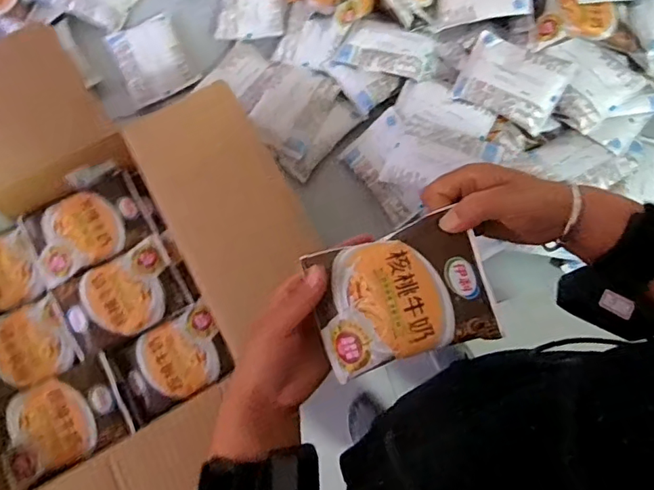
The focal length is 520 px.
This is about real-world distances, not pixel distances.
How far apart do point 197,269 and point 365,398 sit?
0.890m

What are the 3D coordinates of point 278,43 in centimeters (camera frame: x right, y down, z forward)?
(-7.0, -29.5, 73.7)

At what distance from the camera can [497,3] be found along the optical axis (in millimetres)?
637

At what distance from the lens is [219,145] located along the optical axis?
0.580 meters

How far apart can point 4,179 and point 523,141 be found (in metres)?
0.631

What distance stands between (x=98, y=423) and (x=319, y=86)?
486 mm

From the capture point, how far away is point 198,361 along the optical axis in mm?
625

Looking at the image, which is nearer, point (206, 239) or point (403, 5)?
point (206, 239)

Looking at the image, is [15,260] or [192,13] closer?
[15,260]

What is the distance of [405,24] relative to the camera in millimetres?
705

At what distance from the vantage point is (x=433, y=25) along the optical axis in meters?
0.693

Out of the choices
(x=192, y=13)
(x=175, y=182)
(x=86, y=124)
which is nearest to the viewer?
(x=175, y=182)

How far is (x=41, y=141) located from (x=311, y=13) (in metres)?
0.393

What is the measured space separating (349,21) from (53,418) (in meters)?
0.608

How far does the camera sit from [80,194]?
64.8cm

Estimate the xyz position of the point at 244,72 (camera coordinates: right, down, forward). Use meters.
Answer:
(-0.116, -0.245, 0.721)

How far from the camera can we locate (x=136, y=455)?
0.532 m

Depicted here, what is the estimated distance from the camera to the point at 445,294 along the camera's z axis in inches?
14.49

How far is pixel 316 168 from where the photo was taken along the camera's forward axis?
0.701 metres

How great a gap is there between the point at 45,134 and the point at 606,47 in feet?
2.254

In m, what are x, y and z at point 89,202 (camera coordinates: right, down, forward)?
(-0.289, -0.055, 0.649)

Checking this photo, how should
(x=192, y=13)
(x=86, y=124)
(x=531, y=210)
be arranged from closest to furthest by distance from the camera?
(x=531, y=210), (x=86, y=124), (x=192, y=13)

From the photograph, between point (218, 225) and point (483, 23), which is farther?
point (483, 23)
